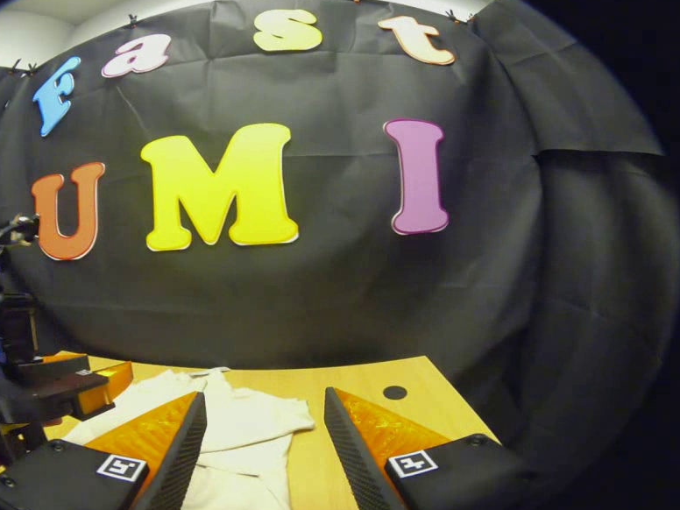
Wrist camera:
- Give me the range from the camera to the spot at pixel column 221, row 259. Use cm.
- 59.7 cm.
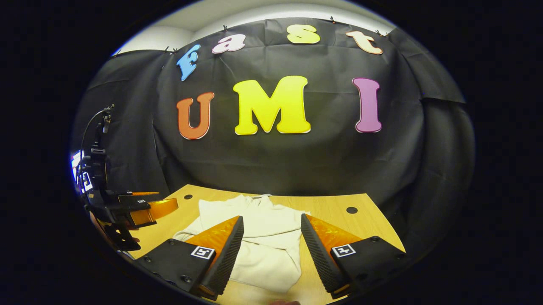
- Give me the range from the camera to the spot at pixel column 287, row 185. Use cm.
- 68.8 cm.
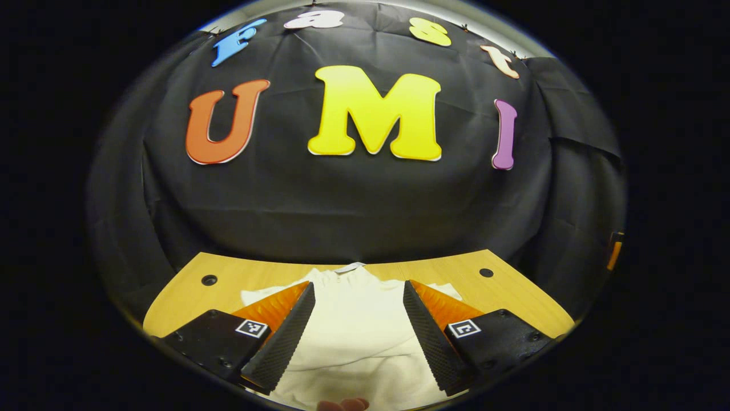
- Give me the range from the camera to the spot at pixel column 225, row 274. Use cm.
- 35.0 cm.
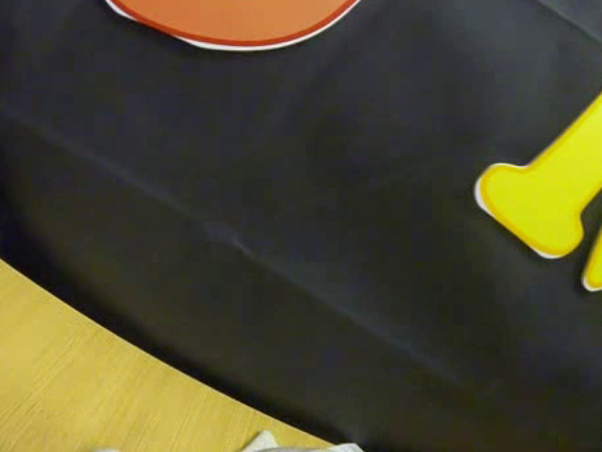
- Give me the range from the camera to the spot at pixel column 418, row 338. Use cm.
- 37.2 cm.
